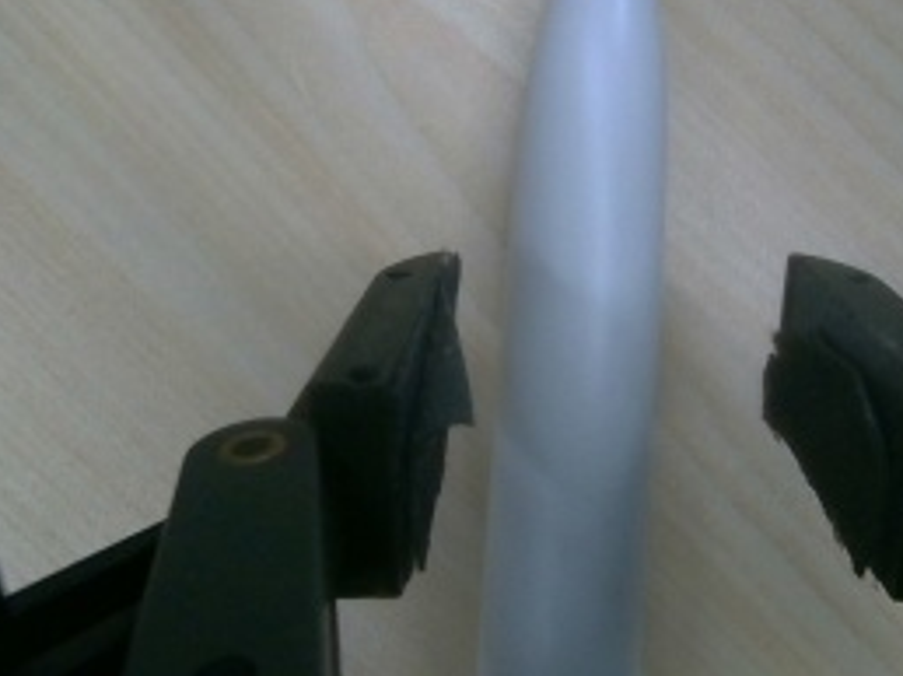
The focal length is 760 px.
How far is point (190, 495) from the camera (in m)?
0.060
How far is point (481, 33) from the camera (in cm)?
13.8
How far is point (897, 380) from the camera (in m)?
0.073
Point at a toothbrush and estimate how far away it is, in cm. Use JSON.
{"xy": [568, 509], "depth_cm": 11.7}
